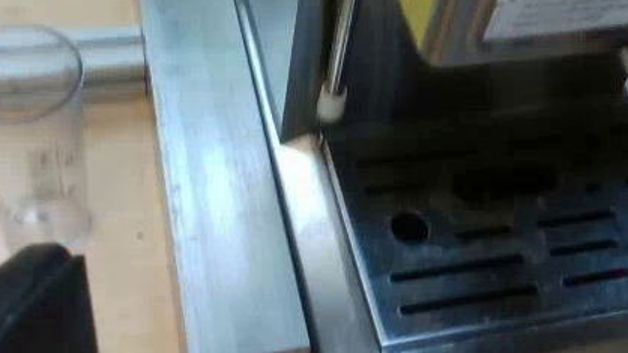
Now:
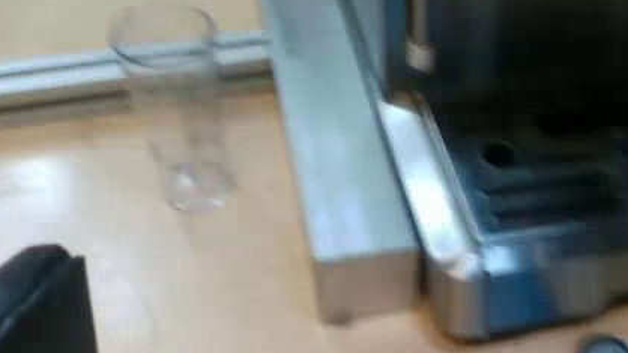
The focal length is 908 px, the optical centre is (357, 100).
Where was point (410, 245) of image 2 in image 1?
[302, 342]
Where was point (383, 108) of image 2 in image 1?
[281, 151]
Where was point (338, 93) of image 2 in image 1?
[228, 128]
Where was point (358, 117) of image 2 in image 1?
[250, 163]
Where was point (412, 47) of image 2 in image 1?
[324, 97]
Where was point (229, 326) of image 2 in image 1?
out of view
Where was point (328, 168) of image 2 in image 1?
[212, 233]
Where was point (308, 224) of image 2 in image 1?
[185, 310]
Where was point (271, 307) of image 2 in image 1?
out of view
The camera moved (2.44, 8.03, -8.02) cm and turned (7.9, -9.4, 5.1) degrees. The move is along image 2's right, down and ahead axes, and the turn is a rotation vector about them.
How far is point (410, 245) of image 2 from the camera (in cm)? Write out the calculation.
In image 1: (302, 342)
Lens distortion: small
Corrected for the turn = (302, 342) rotated by (-7.9, 9.4, -5.1) degrees = (481, 481)
Shift in y = 481 - 245 = 236 px
Pixels from centre = 481 - 100 = 381 px
Depth = (focal length * move down - pixels from centre * move ahead) / shift = (908 * 8.03 - 381 * (-8.02)) / 236 = (7291.24 - (-3055.62)) / 236 = 10346.86 / 236 = 43.8 cm
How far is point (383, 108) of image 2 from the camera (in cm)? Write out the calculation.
In image 1: (281, 151)
Lens distortion: small
Corrected for the turn = (281, 151) rotated by (-7.9, 9.4, -5.1) degrees = (441, 279)
Shift in y = 279 - 108 = 171 px
Pixels from centre = 279 - 100 = 179 px
Depth = (focal length * move down - pixels from centre * move ahead) / shift = (908 * 8.03 - 179 * (-8.02)) / 171 = (7291.24 - (-1435.58)) / 171 = 8726.82 / 171 = 51.0 cm
